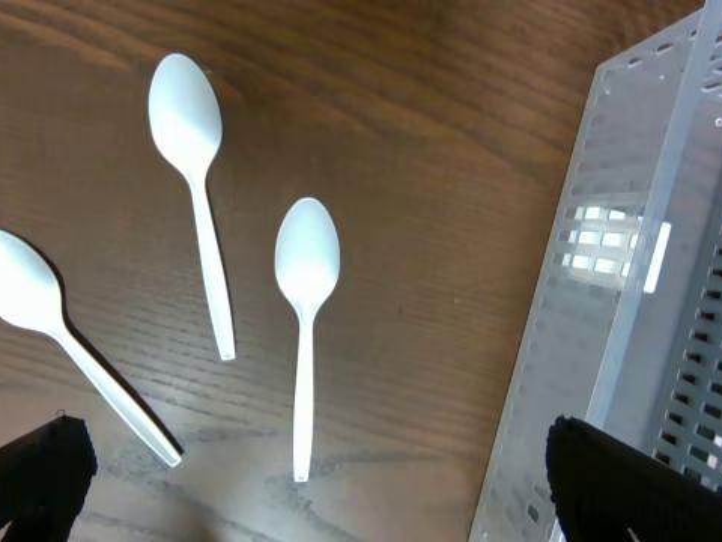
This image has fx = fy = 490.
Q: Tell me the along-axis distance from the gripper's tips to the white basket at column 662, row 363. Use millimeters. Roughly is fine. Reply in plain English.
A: Measured along the approach axis, the fingertips are short of the white basket at column 662, row 363 by 188 mm.
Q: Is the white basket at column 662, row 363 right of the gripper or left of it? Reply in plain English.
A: To reach the white basket at column 662, row 363, the hand has to go right.
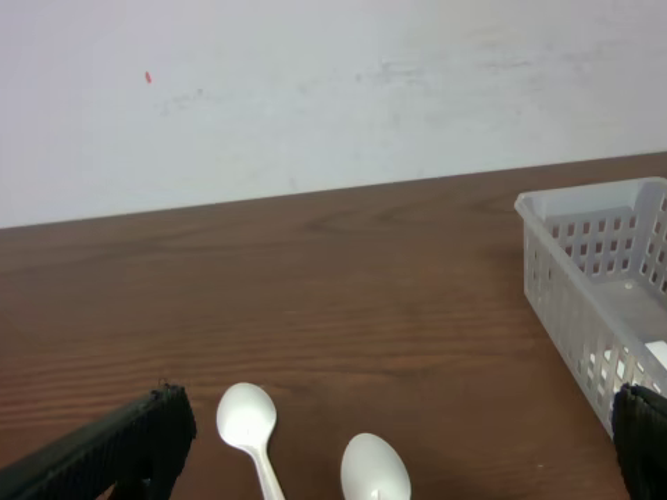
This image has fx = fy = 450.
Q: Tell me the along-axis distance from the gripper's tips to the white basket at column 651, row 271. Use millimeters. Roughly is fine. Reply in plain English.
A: Measured along the approach axis, the fingertips are short of the white basket at column 651, row 271 by 261 mm.
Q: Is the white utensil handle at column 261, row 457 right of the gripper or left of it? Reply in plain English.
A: To reach the white utensil handle at column 261, row 457, the hand has to go left.
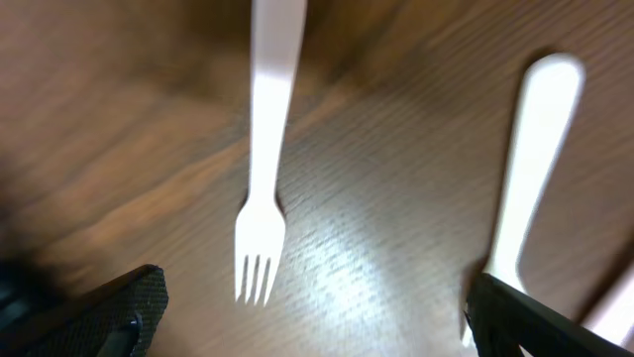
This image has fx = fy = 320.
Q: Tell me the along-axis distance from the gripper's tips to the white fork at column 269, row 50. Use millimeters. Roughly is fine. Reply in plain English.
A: Measured along the approach axis, the fingertips are short of the white fork at column 269, row 50 by 87 mm.
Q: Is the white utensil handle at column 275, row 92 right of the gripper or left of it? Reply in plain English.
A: To reach the white utensil handle at column 275, row 92, the hand has to go left.
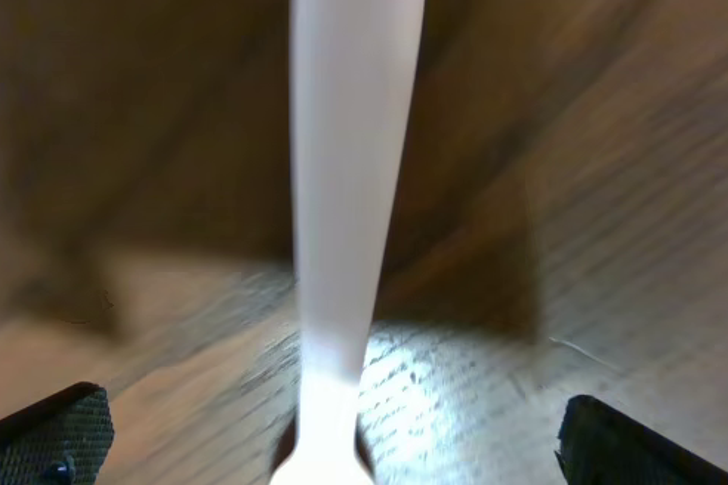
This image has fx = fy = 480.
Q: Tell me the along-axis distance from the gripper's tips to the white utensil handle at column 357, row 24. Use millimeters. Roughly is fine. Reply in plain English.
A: Measured along the approach axis, the fingertips are short of the white utensil handle at column 357, row 24 by 23 mm.
